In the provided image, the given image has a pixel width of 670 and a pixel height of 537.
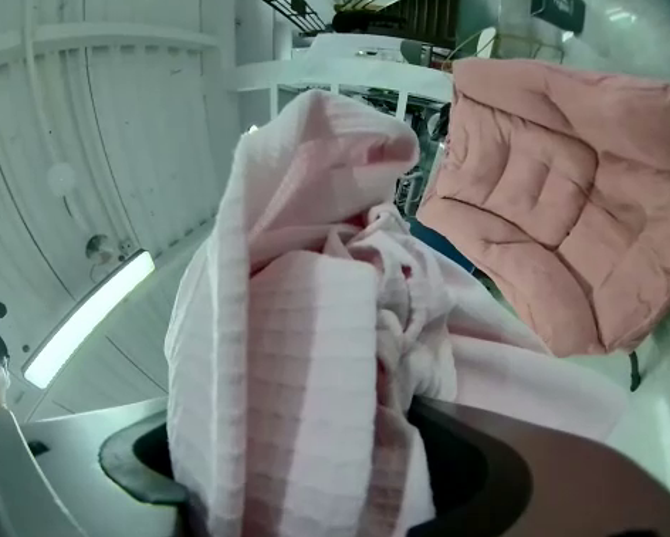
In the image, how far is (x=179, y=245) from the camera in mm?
1865

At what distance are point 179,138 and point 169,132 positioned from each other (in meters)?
0.131

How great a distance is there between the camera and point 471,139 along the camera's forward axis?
63.3cm

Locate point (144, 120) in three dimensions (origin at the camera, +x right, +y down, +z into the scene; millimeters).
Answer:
(-1467, -1275, 1160)

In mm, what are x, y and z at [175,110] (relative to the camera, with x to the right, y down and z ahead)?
(-1377, -1513, 1420)

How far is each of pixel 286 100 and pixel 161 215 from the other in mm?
1488

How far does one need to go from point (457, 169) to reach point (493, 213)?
7.67 inches

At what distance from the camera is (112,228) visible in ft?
3.719

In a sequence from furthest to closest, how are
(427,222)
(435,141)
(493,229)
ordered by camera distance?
(435,141), (427,222), (493,229)

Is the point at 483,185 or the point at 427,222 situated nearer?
the point at 483,185

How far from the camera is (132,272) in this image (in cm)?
114.3

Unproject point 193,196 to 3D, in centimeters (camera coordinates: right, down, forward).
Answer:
(-148.6, -81.6, 197.8)

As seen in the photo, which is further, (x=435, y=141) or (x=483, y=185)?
(x=435, y=141)

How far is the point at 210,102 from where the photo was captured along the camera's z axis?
173.5 cm

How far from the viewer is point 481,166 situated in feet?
2.125

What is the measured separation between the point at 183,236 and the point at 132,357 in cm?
136.5

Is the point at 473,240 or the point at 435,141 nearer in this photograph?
the point at 473,240

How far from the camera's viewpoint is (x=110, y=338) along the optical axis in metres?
1.153

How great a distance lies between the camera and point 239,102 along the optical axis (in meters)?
1.919

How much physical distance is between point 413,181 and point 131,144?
2633 mm

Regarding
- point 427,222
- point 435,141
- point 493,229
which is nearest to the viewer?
point 493,229

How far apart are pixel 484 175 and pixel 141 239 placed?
7.629 feet

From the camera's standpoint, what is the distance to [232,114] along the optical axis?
1.903m
